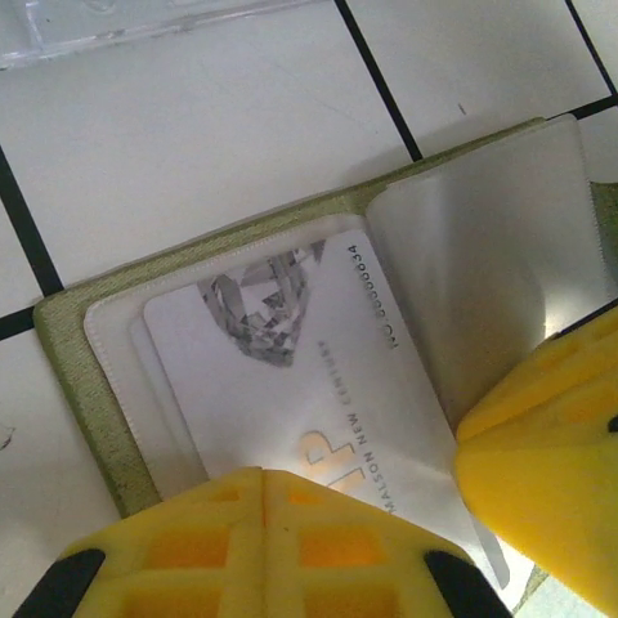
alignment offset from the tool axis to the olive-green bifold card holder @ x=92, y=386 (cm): left 3.1 and up 1.8
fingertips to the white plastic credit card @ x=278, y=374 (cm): 2.3
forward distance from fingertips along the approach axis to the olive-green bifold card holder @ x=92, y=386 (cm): 0.9
